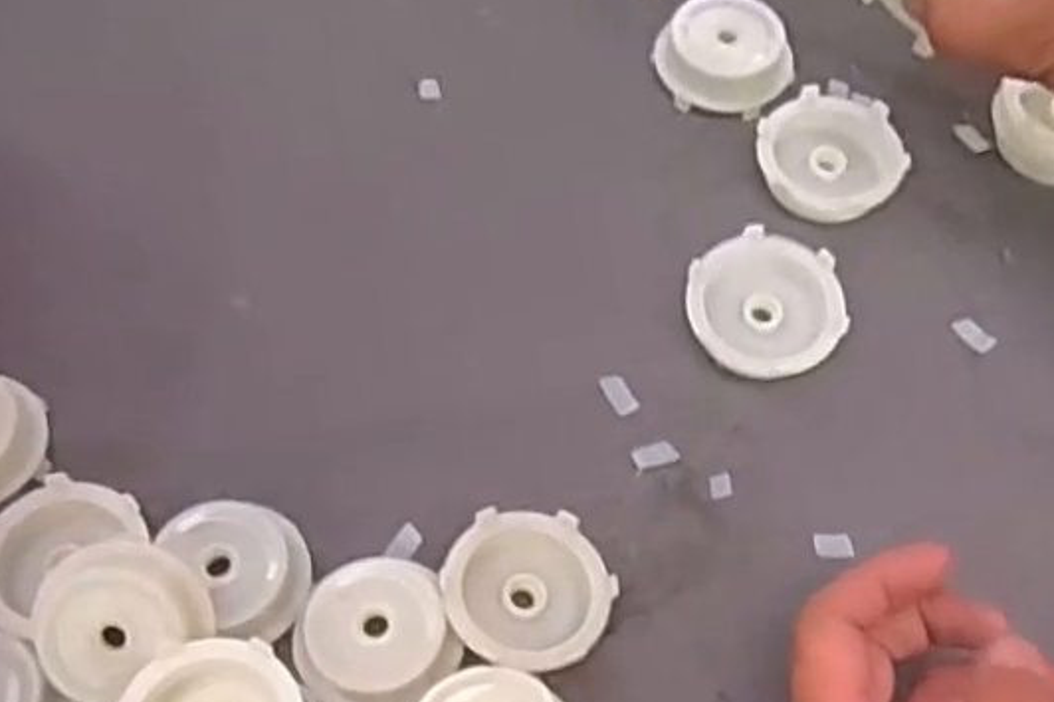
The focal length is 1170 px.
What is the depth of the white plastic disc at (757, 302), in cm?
43.8
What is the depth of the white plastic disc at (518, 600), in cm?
38.5
